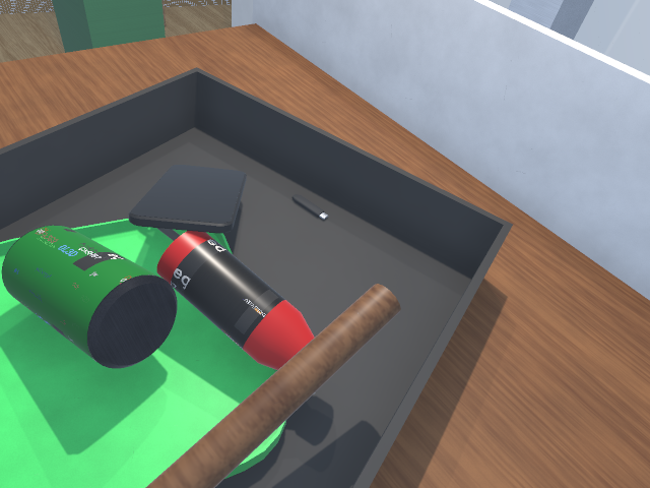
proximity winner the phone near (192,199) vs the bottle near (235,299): the bottle
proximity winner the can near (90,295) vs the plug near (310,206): the can
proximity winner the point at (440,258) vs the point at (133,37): the point at (440,258)
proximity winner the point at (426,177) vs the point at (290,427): the point at (290,427)
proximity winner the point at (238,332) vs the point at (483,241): the point at (238,332)
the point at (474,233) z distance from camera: 457 millimeters
